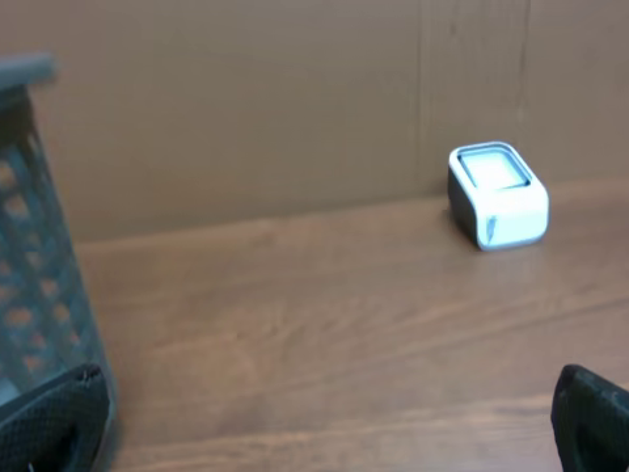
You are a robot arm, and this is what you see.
How much extra depth does the point at (x=600, y=203) have over the point at (x=140, y=434)?
8.9 in.
From the camera, how far is the point at (x=77, y=380)?
3.3 in.
Let me know the depth of the point at (x=571, y=206).
22.9 in.
Which one is more in the foreground, the point at (x=397, y=38) or the point at (x=400, y=173)?
The point at (x=397, y=38).
Are the camera and the point at (x=467, y=156) separated by more than 10 in?
Yes.
